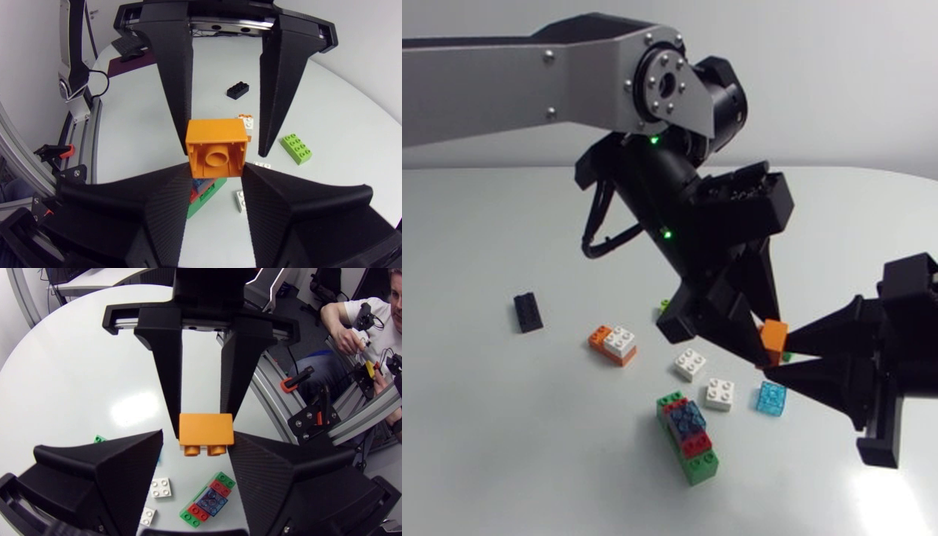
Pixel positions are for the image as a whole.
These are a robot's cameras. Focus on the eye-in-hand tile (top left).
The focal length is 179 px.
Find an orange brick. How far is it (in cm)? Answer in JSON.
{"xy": [217, 147], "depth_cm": 10.0}
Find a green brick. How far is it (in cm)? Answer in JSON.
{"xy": [297, 147], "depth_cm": 32.0}
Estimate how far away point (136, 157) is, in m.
0.33
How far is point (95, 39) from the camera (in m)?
2.12
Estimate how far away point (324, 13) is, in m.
0.57
